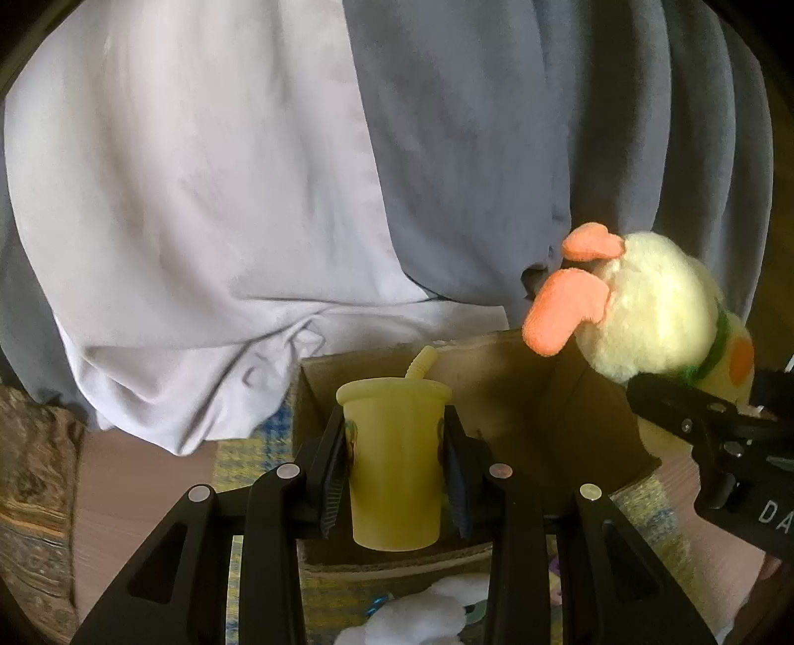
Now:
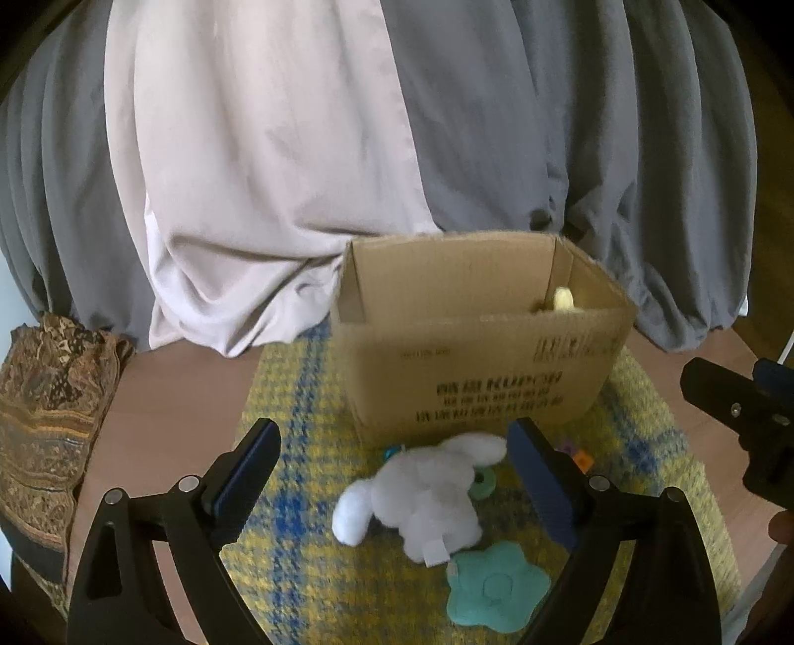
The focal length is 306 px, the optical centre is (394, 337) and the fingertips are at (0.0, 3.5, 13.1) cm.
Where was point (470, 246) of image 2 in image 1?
[451, 355]
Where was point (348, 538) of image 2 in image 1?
out of view
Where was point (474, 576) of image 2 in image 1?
out of view
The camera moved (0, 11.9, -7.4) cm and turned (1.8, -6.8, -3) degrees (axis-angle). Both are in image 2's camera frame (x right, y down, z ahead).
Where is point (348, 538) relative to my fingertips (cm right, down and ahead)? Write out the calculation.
Same point in image 1: out of view, so can't triangulate
Depth by eye ≈ 19.6 cm
Right of the camera ≈ -3.6 cm
Down from the camera ≈ 15.4 cm
From the fingertips = (right, down, depth) − fingertips = (-3.6, 15.4, 19.6) − (0.0, 3.5, 13.1) = (-3.6, 11.9, 6.5) cm
Between the fingers? no
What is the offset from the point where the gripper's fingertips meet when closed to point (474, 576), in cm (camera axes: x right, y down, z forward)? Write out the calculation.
Same point in image 1: out of view, so can't triangulate
Depth by eye ≈ 16.0 cm
Right of the camera ≈ 5.6 cm
Down from the camera ≈ 16.8 cm
From the fingertips = (right, down, depth) − fingertips = (5.6, 16.8, 16.0) − (0.0, 3.5, 13.1) = (5.6, 13.3, 2.9) cm
Between the fingers? no
